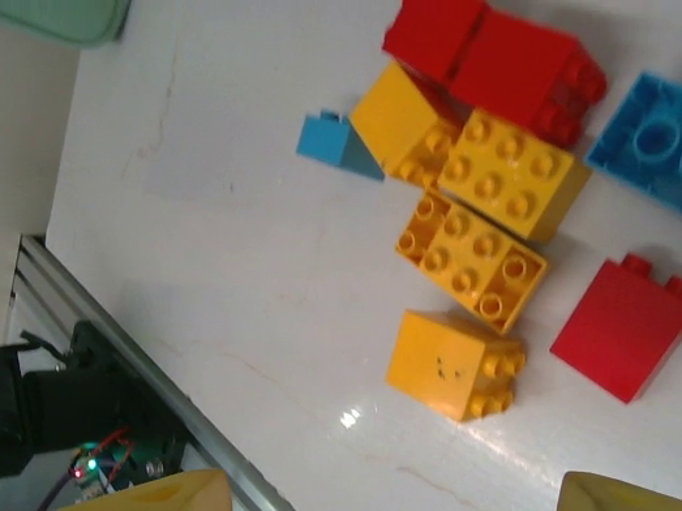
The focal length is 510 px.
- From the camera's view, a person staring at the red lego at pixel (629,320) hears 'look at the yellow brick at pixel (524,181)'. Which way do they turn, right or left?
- left
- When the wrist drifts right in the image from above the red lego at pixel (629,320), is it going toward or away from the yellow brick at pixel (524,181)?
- away from
